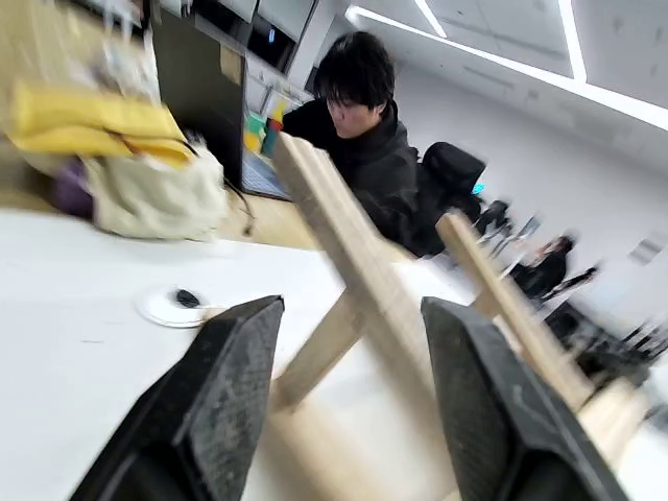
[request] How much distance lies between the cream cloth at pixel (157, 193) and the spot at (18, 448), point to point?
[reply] About 265 millimetres
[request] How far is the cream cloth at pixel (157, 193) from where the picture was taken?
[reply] About 353 millimetres
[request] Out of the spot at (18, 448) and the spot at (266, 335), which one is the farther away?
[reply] The spot at (18, 448)
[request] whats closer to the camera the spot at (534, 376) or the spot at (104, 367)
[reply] The spot at (534, 376)
